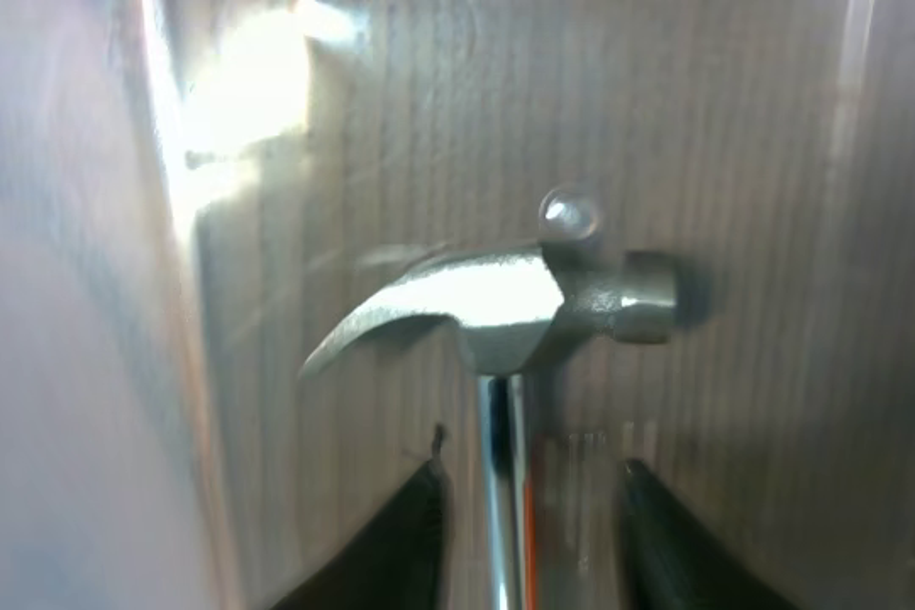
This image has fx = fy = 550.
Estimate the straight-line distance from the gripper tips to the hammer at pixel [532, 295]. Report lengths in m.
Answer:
0.036
